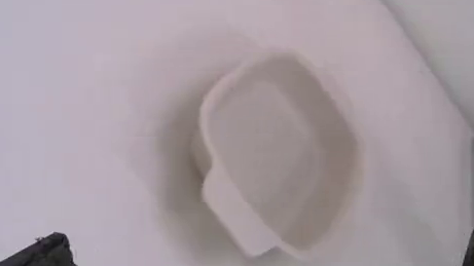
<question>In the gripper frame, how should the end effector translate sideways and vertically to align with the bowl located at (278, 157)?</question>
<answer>In the end effector's frame, pointing the fingers straight at the bowl located at (278, 157) calls for a shift of 0.9 centimetres to the right and 12.7 centimetres down.</answer>
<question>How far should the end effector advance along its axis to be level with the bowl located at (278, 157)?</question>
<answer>Roughly 23.4 centimetres ahead of the tips.</answer>
